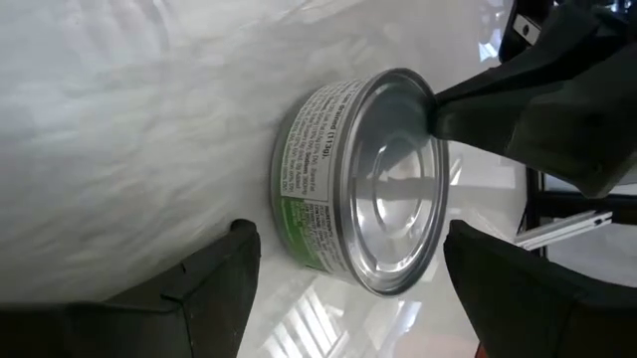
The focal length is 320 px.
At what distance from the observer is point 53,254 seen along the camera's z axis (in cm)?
7.4

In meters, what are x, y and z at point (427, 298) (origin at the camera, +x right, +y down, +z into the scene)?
(0.084, 0.092, 0.255)

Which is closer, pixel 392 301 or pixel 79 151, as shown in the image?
pixel 79 151

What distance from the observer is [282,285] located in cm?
13.1

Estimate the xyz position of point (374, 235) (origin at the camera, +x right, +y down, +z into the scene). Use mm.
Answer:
(18, 18, 111)

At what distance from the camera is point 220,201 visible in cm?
10.7

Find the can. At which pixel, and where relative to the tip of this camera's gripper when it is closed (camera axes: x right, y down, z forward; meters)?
(362,194), offset (0.003, -0.015, -0.004)

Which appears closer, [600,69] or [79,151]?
[79,151]

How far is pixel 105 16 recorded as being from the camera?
80 mm

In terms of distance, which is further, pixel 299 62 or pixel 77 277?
pixel 299 62

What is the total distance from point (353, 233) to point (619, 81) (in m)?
0.105

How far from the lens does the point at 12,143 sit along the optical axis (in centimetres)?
6.8

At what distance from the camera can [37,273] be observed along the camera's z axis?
0.072 m

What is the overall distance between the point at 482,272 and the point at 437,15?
22.6 cm

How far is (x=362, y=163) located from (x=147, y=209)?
6.5 cm

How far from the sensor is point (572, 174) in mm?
132

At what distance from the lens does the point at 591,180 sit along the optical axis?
0.127 m

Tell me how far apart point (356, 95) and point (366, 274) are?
0.192 feet
